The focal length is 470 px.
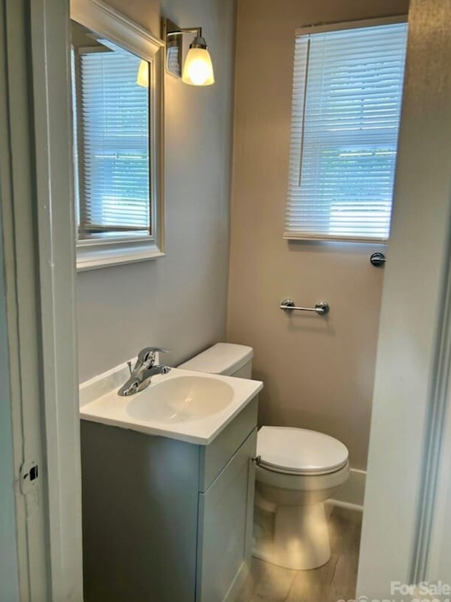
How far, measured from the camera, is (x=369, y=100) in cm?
214

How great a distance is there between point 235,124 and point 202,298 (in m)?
0.91

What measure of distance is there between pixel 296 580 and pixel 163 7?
2.21 metres

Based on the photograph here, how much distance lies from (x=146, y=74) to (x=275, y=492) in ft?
5.42

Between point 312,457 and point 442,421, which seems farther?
point 312,457

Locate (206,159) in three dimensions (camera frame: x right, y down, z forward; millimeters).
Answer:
(-84, -631, 2111)

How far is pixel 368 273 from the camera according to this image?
7.34 feet

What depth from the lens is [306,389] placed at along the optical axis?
244 centimetres

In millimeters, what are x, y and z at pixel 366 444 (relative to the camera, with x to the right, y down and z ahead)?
(709, 721, 2358)

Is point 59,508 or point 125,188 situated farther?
point 125,188

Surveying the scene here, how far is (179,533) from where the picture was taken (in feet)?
4.40

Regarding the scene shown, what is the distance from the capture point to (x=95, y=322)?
1449mm

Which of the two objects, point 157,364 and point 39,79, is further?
point 157,364

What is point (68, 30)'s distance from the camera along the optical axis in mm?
684

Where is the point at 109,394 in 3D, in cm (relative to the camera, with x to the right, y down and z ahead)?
(-37, 30, 150)

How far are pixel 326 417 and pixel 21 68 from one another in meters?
2.17

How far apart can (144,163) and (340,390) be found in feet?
4.79

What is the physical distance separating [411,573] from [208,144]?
73.6 inches

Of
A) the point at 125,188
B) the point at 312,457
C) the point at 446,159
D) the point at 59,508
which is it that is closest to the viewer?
the point at 446,159

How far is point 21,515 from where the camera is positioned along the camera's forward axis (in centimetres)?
67

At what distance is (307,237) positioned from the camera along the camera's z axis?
2.31m

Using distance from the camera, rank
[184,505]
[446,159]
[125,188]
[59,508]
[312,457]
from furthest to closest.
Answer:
[312,457], [125,188], [184,505], [59,508], [446,159]

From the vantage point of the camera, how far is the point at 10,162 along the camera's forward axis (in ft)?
1.97
